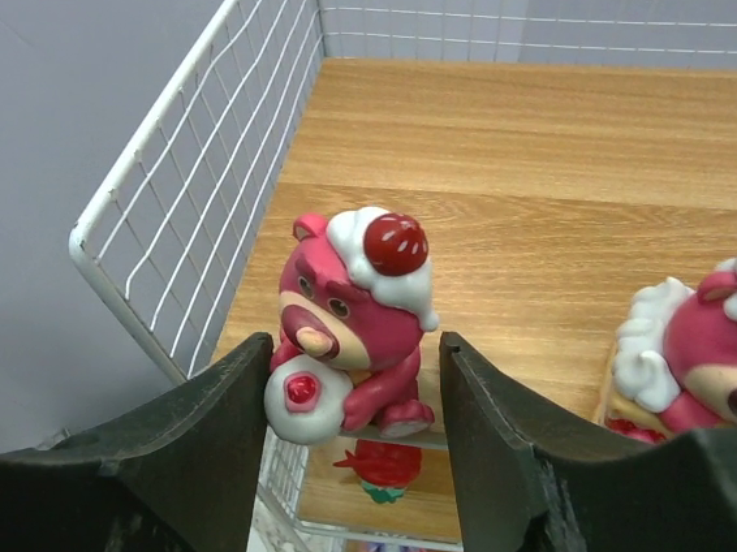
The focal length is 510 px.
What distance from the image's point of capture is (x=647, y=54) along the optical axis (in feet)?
0.77

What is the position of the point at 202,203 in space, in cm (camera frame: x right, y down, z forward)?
(-4.7, -2.1, 14.6)

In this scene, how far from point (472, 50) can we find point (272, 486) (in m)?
0.23

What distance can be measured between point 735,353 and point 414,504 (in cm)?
22.1

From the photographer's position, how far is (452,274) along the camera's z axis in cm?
17.0

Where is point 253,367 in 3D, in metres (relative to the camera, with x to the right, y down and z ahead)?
(-0.028, 0.022, 0.124)

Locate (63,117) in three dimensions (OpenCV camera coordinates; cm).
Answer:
(-22.9, -11.9, 38.3)

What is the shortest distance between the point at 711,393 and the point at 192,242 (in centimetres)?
12.7

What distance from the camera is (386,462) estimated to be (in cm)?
25.5

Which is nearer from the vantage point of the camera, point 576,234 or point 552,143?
point 576,234

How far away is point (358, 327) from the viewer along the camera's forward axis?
112 mm

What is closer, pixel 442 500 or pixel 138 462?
pixel 138 462

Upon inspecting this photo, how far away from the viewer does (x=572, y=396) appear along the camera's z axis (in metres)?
0.14

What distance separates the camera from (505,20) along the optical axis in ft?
0.77

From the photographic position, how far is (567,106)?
0.22 metres

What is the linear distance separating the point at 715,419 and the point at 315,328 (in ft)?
0.29

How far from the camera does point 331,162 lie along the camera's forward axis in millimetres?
208

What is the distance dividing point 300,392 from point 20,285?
1.408 ft

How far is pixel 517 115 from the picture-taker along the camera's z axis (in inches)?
8.70

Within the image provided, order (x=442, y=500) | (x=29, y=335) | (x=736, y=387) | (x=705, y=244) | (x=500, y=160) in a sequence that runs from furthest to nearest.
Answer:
(x=29, y=335) > (x=442, y=500) > (x=500, y=160) > (x=705, y=244) > (x=736, y=387)

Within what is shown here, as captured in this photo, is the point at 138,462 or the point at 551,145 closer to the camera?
the point at 138,462

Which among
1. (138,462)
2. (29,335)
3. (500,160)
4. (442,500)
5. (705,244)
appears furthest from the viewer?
(29,335)

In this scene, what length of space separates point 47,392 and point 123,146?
28.4 centimetres
